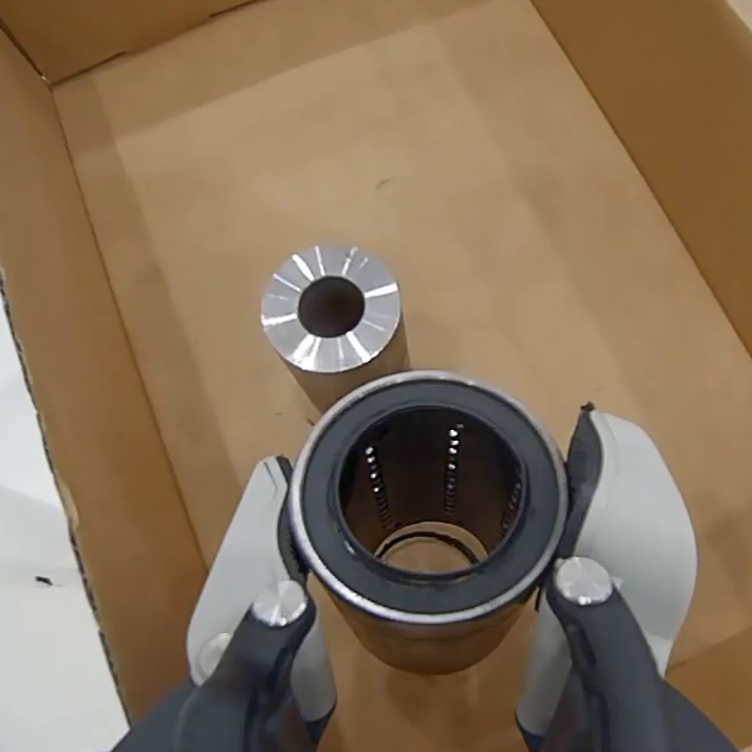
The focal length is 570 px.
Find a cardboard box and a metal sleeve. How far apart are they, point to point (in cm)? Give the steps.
Cardboard box: at (444, 152), depth ≈ 21.5 cm
Metal sleeve: at (334, 323), depth ≈ 15.7 cm
Offset in the image plane ≈ 8.5 cm
Depth offset = 21.5 - 15.7 = 5.8 cm
Distance = √(offset in the image plane² + depth offset²) = √(8.5² + 5.8²) = 10.3 cm
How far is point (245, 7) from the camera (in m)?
0.23
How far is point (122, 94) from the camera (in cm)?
22.3
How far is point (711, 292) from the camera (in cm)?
20.0
